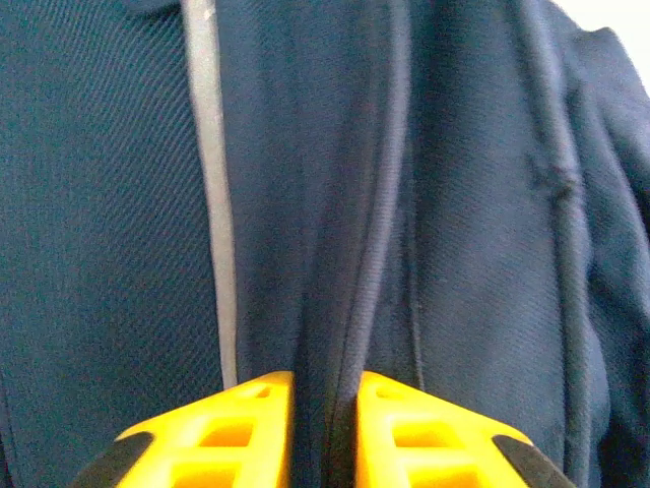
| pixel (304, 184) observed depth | 3.8 inches. |
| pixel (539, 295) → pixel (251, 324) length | 2.8 inches. |
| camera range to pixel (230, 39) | 4.1 inches. |
